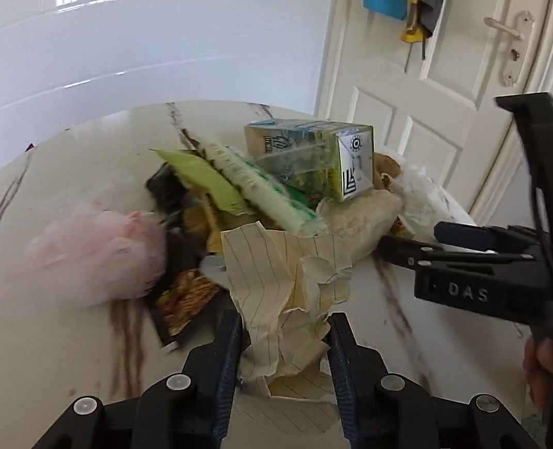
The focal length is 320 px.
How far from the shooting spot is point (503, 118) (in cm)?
77.2

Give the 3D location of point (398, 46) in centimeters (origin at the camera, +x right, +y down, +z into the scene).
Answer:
(44.9, -67.3, 103.8)

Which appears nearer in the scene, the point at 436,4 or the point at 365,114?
the point at 436,4

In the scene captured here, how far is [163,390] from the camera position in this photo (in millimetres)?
72

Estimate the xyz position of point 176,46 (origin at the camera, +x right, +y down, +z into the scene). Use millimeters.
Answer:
(-383, -683, 1086)

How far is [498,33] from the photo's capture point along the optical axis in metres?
0.672

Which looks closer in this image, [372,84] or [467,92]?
[467,92]

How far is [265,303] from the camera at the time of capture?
11.3cm

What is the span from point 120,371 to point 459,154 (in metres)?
1.112

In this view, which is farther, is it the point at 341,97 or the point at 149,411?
the point at 341,97

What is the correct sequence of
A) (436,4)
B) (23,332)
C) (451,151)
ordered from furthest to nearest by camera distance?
(451,151) > (436,4) > (23,332)

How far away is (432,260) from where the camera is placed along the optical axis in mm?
191

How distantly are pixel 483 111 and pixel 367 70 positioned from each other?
21.58 inches

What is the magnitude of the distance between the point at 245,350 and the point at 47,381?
0.168m

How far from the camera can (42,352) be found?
0.179m

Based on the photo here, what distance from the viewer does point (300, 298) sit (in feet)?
0.370

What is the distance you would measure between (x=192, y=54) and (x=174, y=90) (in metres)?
0.161

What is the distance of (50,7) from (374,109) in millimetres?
1315

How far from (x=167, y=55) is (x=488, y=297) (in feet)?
4.207

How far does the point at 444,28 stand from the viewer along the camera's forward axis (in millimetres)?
837

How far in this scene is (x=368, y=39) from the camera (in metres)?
1.153

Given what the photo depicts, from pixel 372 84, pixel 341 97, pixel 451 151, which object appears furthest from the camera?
pixel 341 97

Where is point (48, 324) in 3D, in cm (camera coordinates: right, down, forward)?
(-17.3, 7.3, 19.6)
